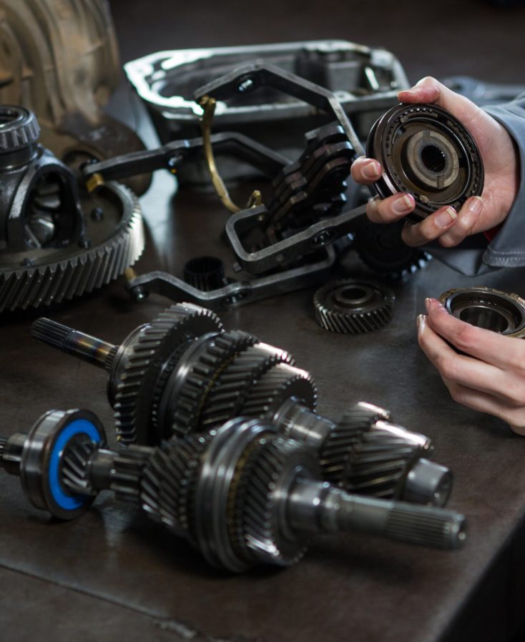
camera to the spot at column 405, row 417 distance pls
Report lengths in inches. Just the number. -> 41.3
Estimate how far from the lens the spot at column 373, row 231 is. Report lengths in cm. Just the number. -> 122.0
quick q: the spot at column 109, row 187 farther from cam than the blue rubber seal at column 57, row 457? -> yes
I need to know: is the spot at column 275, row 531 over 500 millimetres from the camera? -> yes
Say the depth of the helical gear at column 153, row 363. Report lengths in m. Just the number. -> 0.926
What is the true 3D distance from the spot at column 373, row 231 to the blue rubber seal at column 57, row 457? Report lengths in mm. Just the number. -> 446
